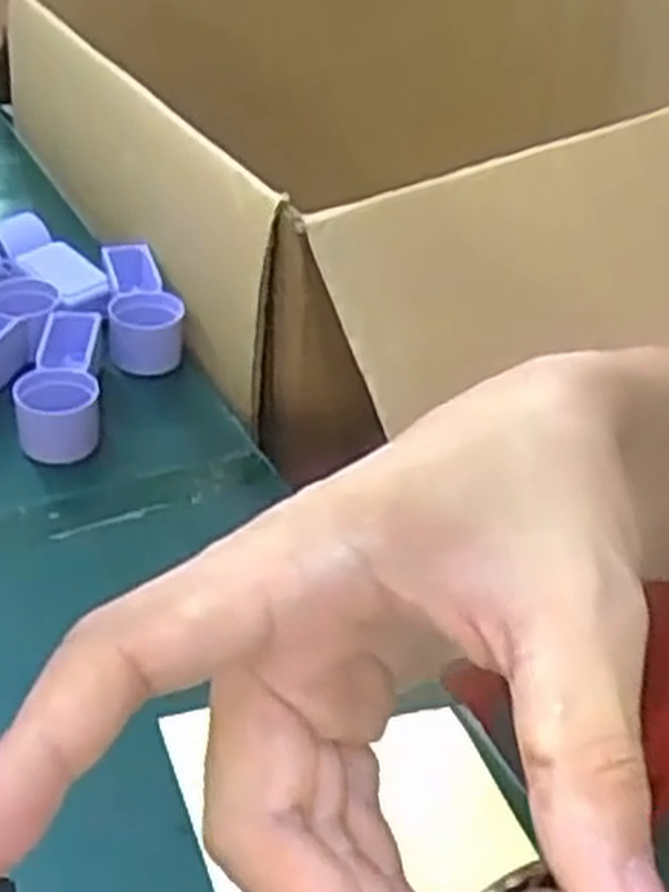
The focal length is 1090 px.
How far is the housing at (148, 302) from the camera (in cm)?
59.8
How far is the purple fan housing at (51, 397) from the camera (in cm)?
54.4
